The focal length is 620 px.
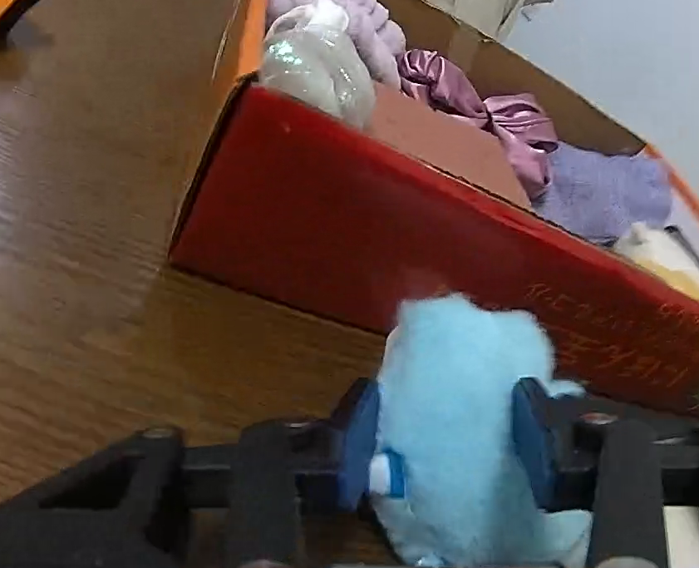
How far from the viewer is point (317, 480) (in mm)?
98

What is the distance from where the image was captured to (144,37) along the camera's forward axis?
29.3cm

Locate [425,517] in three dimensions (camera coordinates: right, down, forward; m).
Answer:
(0.017, 0.056, 0.140)

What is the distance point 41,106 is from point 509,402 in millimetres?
199

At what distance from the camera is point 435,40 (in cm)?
37.7

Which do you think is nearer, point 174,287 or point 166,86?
point 174,287

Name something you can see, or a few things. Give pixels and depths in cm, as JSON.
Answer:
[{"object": "blue plush toy", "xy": [463, 437], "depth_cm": 14.4}, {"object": "red box", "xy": [366, 227], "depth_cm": 19.1}]

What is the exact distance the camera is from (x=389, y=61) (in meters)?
0.34

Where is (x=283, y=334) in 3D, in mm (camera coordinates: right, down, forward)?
(-22, 17, 205)

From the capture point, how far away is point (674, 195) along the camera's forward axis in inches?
15.95

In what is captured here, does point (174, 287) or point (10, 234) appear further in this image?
point (174, 287)

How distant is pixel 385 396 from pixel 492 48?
310 millimetres

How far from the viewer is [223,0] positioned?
381 mm

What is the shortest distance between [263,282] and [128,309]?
0.05m

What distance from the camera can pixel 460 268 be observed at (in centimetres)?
20.6

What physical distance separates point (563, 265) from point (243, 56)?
12.7 cm

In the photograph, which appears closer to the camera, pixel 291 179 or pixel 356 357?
pixel 291 179

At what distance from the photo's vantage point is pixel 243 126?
0.534 ft
